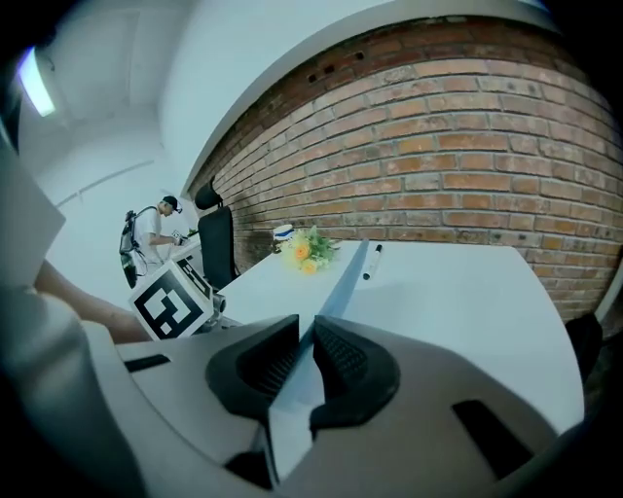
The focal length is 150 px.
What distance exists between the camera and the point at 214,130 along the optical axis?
2.046 ft

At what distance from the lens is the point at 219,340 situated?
6.1cm

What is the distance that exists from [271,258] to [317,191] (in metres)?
0.347

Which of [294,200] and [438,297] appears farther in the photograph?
[294,200]

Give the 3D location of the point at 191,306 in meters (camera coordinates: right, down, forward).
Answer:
(-0.103, 0.054, 0.103)

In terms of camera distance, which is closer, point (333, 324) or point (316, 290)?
point (333, 324)

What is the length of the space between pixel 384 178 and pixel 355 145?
152 mm

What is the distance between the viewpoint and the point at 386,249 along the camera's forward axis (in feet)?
1.302

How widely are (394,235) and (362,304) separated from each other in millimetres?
370

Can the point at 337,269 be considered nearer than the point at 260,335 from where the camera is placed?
No

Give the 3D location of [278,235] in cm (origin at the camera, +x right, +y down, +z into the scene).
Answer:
(-11.1, -3.6, 53.6)

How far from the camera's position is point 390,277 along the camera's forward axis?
0.295 meters

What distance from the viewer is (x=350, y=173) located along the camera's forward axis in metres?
0.503

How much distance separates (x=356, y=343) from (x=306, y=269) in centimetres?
31.9

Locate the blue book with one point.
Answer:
[344, 276]

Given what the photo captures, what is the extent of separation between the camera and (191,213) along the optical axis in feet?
6.499

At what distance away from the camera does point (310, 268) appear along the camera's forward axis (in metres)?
0.378

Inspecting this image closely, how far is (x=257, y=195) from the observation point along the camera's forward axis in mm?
881
